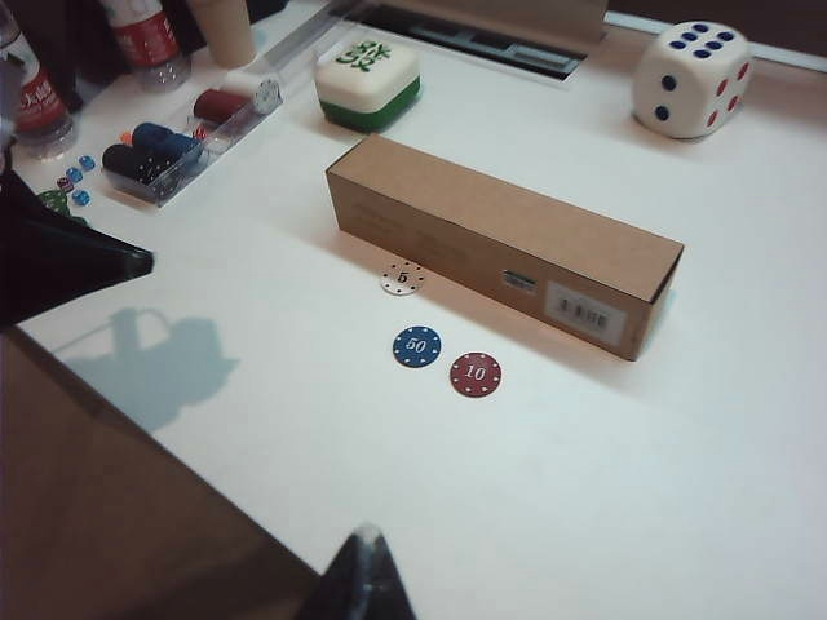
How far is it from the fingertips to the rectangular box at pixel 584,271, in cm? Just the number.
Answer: 34.3
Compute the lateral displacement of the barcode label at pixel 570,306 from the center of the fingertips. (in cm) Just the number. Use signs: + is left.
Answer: -11.4
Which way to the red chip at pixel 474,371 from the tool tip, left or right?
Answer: right
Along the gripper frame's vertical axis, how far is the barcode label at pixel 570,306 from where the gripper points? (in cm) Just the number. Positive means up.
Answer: -14.6
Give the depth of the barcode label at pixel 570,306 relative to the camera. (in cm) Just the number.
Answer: 43.7
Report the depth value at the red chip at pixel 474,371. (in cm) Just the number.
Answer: 44.4
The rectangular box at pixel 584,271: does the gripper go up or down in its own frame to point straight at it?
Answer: down
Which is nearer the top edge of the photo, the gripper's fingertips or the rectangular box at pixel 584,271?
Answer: the rectangular box at pixel 584,271
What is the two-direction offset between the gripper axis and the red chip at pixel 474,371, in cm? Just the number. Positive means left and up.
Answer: -4.4, -19.1
